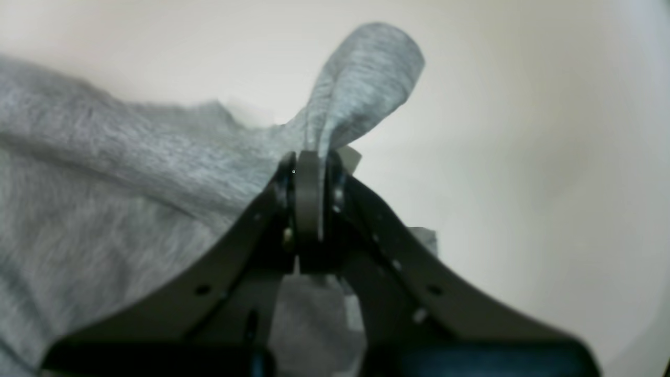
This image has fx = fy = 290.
Euclidean the point at (175, 21)–the point at (658, 317) (mm): 428
Euclidean the point at (619, 290)–the point at (173, 19) (mm): 388
Euclidean the point at (422, 186)–the point at (177, 107) (mm): 178
far object the point at (658, 317) vs the point at (177, 107): point at (658, 317)
depth reading for the point at (422, 186) (mm): 209
